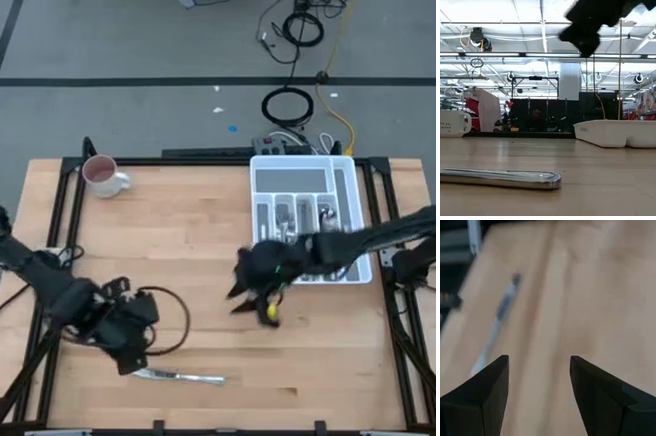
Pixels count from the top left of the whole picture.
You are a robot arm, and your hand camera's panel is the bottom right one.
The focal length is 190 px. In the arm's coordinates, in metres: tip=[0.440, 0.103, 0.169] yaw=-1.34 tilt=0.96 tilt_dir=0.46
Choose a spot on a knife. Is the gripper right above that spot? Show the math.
Knife: pixel (497, 322)
Spot straight below the gripper: (571, 411)
Gap right in the picture ~ -0.109 m
Gap up in the picture ~ 0.153 m
Picture right, in the arm's axes = (cos(yaw), sin(yaw)) = (cos(-1.34), sin(-1.34)) = (0.229, -0.973)
Picture up, in the arm's axes = (-sin(yaw), cos(yaw)) = (0.973, 0.229)
Move = gap right * picture right + gap up * picture up = -0.109 * (0.229, -0.973) + 0.153 * (0.973, 0.229) = (0.124, 0.141) m
Target = tip + move = (0.440, 0.103) + (0.124, 0.141) = (0.564, 0.244) m
Length of the move = sqrt(0.124**2 + 0.141**2) = 0.188 m
Lined up (within 0.02 m)? 0.188 >= 0.02, so no
